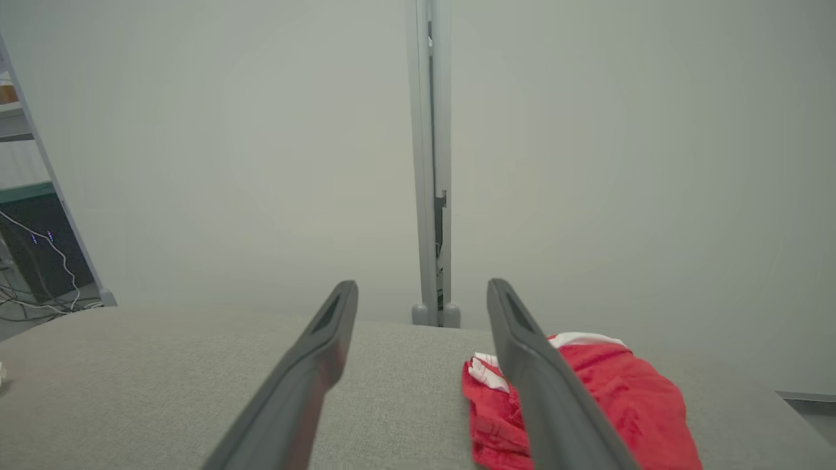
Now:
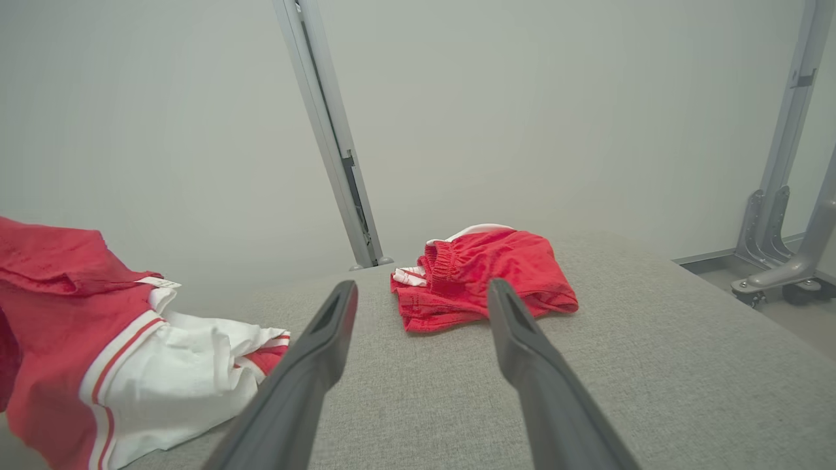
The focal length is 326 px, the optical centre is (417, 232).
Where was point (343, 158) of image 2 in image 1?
[436, 197]
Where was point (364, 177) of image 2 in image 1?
[452, 221]
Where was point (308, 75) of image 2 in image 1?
[422, 108]
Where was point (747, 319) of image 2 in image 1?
out of view
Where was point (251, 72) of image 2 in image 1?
[368, 96]
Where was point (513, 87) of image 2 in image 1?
[646, 158]
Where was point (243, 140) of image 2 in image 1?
[344, 159]
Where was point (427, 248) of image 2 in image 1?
hidden
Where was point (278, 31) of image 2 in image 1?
[403, 60]
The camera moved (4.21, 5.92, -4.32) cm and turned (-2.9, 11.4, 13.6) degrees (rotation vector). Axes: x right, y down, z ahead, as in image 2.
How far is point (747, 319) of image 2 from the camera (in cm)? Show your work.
Same point in image 1: out of view, so can't triangulate
Depth by eye ≈ 25.3 cm
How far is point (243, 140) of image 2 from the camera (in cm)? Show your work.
Same point in image 1: (344, 159)
Lens distortion: small
Without the rotation = (344, 159) rotated by (2.9, -11.4, -13.6) degrees = (252, 165)
Disparity in y = 165 - 140 = 25 px
Pixels from centre = 165 - 232 = -67 px
Depth = (focal length × move down - pixels from centre × move ahead) / disparity = (326 × 5.92 - (-67) × (-4.32)) / 25 = (1929.92 - 289.44) / 25 = 1640.48 / 25 = 65.6 cm
